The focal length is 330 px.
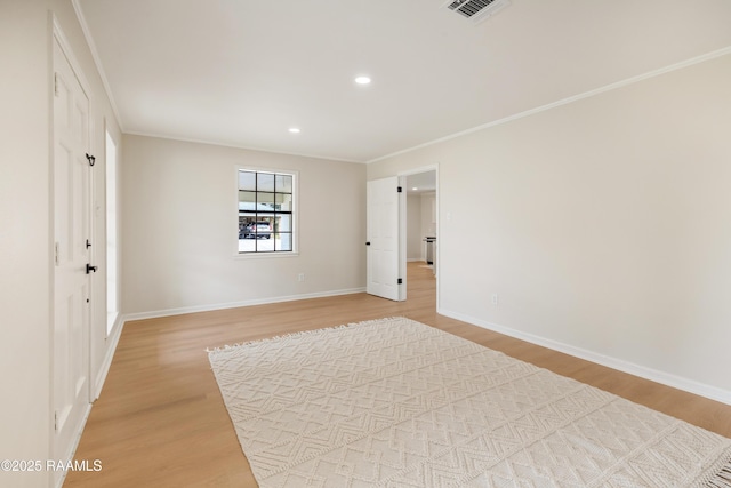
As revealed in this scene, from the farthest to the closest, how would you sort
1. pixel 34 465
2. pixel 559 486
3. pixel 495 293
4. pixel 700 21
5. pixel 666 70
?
pixel 495 293, pixel 666 70, pixel 700 21, pixel 559 486, pixel 34 465

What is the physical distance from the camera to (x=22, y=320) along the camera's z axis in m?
1.16

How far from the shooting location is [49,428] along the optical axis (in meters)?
1.46

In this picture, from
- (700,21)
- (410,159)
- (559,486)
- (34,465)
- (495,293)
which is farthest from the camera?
(410,159)

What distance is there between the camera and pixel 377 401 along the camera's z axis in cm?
241

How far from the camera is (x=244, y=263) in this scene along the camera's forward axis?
5363 millimetres

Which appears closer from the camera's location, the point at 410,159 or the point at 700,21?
the point at 700,21

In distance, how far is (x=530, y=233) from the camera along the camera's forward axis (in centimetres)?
370

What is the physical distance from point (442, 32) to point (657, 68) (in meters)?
1.87

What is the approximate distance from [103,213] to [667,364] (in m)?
4.87

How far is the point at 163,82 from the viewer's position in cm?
297

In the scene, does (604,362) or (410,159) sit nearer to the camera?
(604,362)

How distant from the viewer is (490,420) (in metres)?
2.16

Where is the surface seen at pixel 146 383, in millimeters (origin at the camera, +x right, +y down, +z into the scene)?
(-1774, 1130, 2715)

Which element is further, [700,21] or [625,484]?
[700,21]

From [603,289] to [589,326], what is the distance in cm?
38

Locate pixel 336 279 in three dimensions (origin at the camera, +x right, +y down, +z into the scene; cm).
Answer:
(-55, 66, 627)

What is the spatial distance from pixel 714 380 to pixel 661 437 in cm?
96

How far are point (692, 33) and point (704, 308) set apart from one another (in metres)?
1.94

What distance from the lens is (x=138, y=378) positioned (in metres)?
2.79

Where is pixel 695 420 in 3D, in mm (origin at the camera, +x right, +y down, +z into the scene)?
(2161, 1154, 2195)

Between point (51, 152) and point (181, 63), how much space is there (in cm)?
155

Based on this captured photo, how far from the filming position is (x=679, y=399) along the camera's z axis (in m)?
2.47
